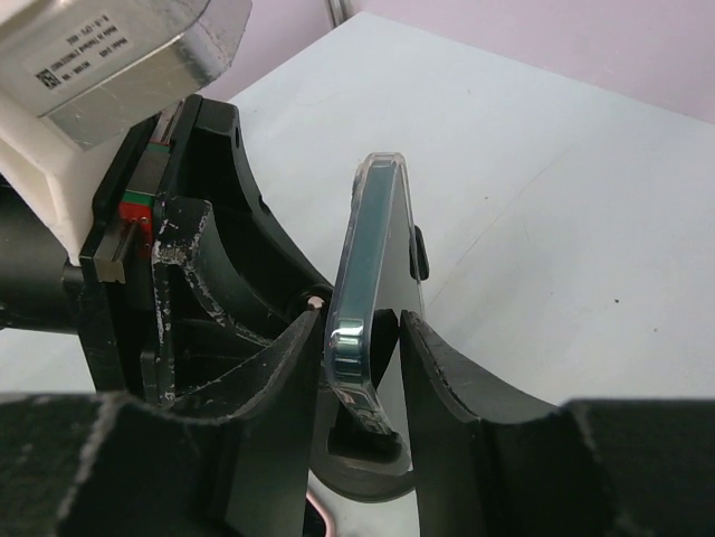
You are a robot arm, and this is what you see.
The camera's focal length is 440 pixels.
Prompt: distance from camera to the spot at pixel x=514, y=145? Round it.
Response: about 46 centimeters

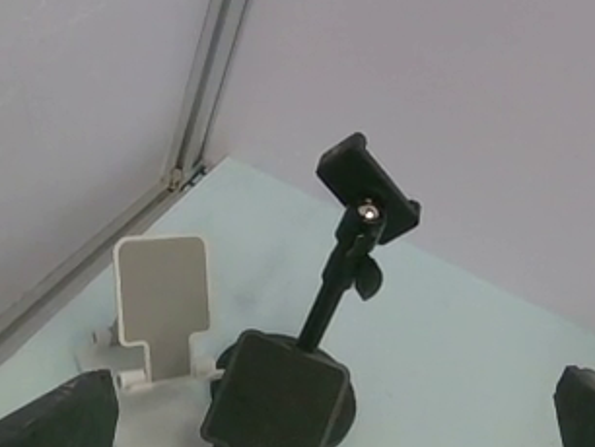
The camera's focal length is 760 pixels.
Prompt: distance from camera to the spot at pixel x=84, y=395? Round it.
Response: about 13 centimeters

